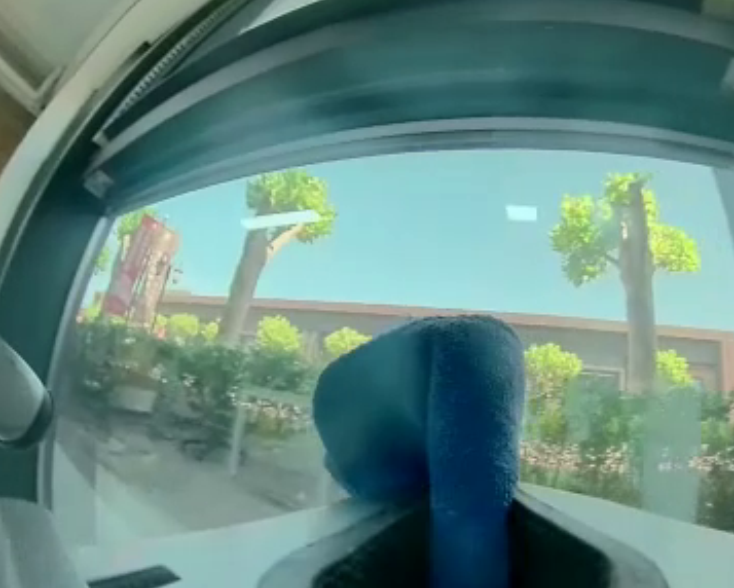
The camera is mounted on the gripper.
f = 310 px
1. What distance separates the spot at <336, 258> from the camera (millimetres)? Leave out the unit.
292
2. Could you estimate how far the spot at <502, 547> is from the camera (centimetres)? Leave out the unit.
6.6
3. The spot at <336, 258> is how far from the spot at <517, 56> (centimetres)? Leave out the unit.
21.4
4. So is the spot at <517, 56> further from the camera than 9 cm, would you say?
Yes
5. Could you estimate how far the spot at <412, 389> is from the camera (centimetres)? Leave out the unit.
10.2
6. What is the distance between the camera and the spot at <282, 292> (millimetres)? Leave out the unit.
311
